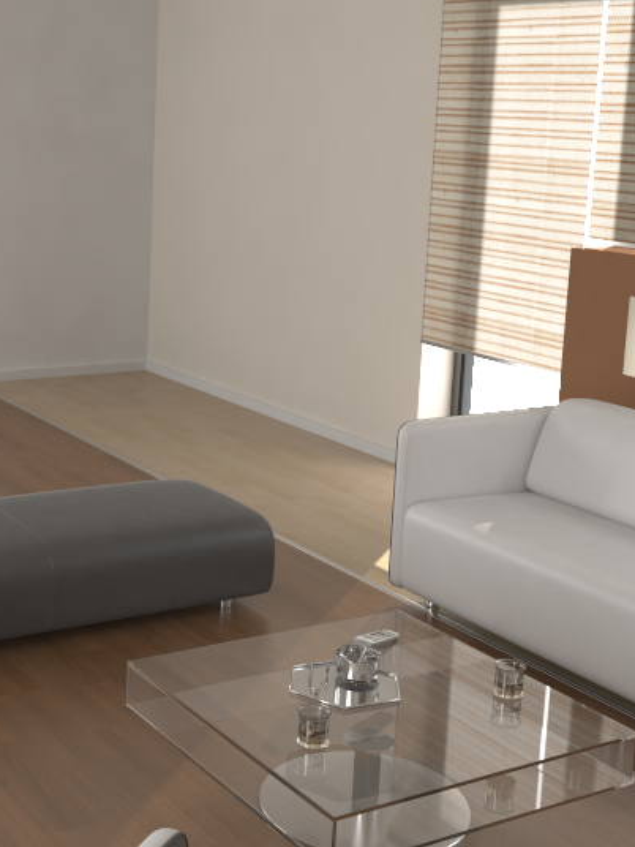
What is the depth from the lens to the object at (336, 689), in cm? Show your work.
Edge pixels: (290, 675), (400, 698)
Real size parallel to the image plane ≈ 28.2 cm
Size in pixels = √((400 - 290)² + (698 - 675)²) = 112 px
Focal length ≈ 1400 px
Distance = focal length × real size / size in pixels = 1400 × 28.2 / 112 = 352.5 cm
